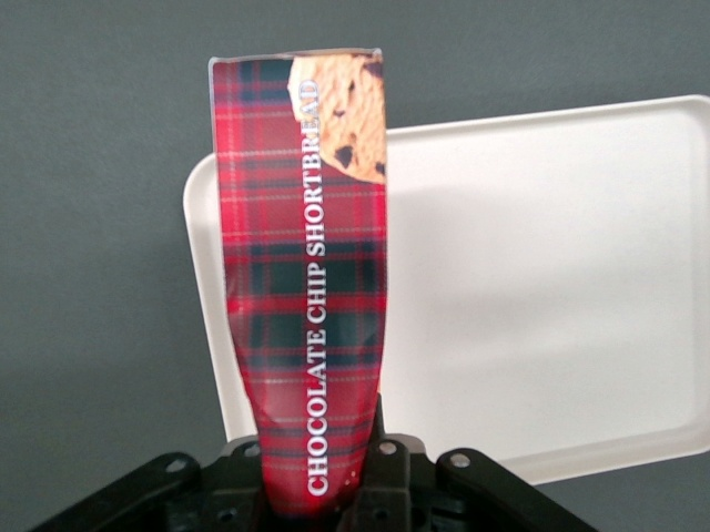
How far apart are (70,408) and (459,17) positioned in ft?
1.22

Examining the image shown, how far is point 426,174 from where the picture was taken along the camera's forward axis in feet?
0.96

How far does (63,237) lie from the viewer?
0.28 m

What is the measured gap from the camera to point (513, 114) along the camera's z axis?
295 millimetres

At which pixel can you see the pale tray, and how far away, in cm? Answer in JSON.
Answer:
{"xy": [531, 277], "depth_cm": 30.9}

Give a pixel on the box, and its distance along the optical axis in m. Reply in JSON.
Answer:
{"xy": [304, 277], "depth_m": 0.098}

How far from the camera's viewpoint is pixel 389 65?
11.17 inches

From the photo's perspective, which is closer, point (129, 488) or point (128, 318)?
point (129, 488)

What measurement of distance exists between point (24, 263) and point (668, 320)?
1.498ft

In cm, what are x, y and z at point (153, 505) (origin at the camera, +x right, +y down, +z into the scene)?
(-4.7, 5.4, 9.8)

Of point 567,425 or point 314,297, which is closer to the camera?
point 314,297

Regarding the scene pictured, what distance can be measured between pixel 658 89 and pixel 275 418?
34.8 cm

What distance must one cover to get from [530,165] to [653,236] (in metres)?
0.11

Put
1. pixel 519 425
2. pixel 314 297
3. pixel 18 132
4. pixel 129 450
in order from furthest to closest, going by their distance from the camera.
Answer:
pixel 519 425, pixel 129 450, pixel 18 132, pixel 314 297

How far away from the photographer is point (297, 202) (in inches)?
3.85

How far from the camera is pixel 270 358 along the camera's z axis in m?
0.10

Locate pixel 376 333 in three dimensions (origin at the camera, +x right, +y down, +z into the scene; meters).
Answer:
(0.004, 0.014, 0.099)

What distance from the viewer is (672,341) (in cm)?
32.7

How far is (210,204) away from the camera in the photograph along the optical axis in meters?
0.28
